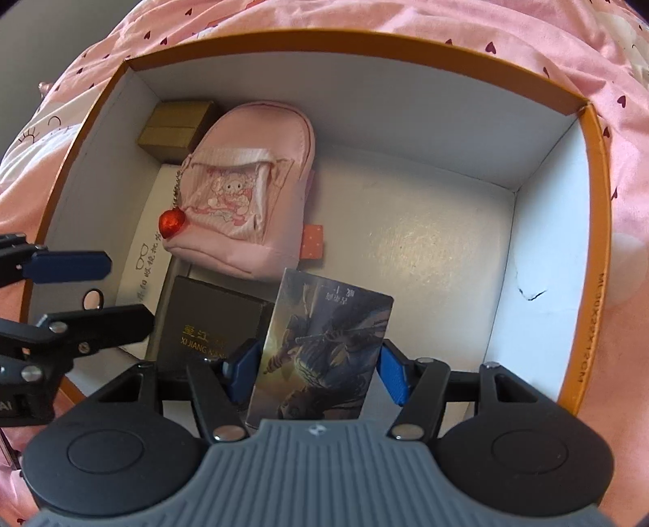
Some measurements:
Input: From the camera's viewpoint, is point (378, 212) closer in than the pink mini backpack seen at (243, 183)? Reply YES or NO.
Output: NO
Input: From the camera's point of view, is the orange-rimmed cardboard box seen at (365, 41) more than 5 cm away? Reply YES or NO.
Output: YES
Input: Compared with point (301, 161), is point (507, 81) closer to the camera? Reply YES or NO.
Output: YES
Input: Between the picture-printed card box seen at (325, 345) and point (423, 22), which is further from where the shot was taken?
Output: Point (423, 22)
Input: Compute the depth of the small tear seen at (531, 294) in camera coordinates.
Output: 13.6 cm
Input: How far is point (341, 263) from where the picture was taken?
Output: 21.0 cm
